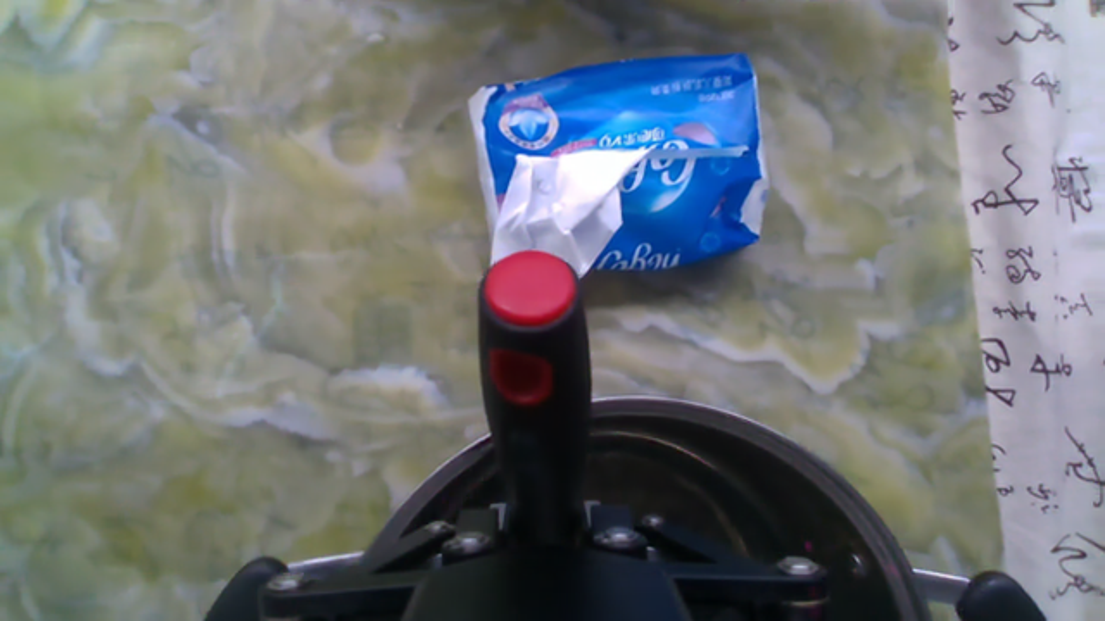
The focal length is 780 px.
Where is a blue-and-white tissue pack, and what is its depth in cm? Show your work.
Location: (624, 169)
Opposite edges: (482, 187), (759, 148)
Apparent size = √((759 - 482)² + (187 - 148)²) = 280 px
Physical size ≈ 14.0 cm
Depth = focal length · physical size / apparent size = 780 · 14.0 / 280 = 39.0 cm
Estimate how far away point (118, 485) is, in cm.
40.6
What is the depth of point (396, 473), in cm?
41.8
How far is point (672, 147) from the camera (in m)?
0.390
